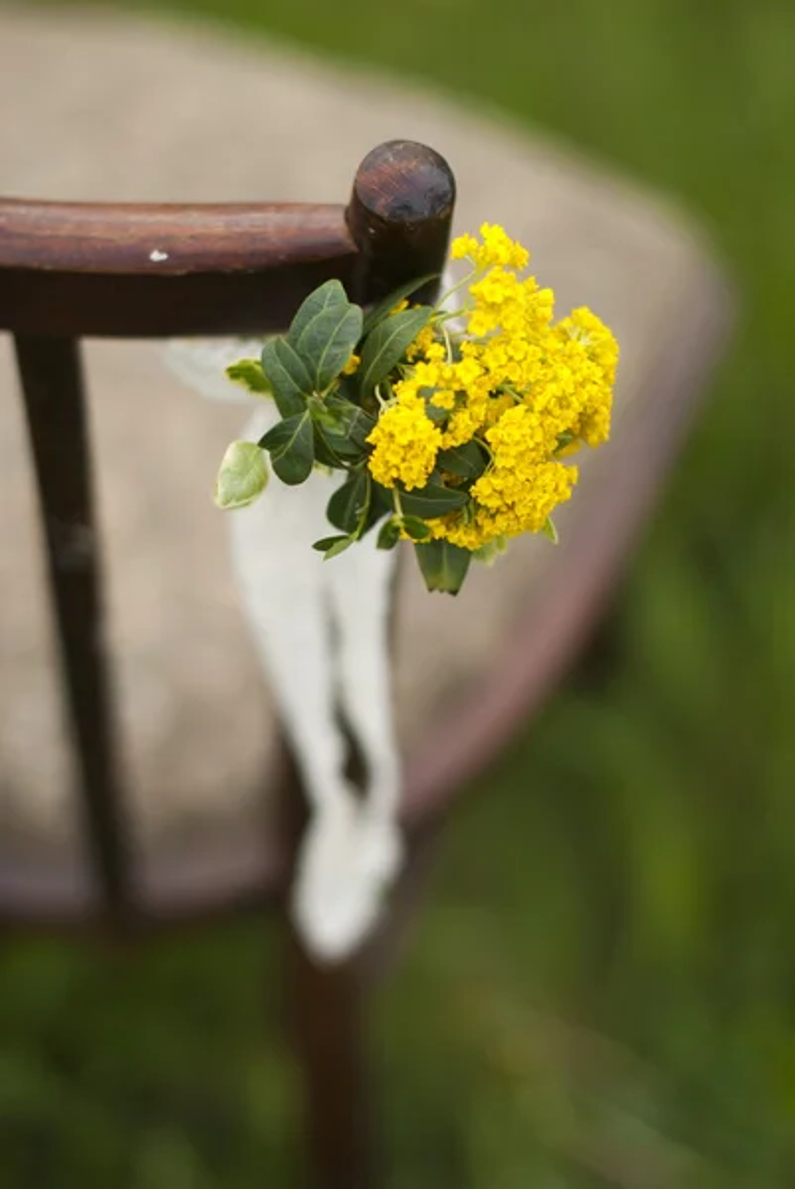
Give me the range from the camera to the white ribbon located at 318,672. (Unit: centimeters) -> It's roughly 87.3 centimeters from the lens.
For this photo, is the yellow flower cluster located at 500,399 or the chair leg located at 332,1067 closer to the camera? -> That would be the yellow flower cluster.
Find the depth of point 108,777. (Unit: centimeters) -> Around 98.1 centimeters.
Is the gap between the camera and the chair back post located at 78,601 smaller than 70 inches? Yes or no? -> yes
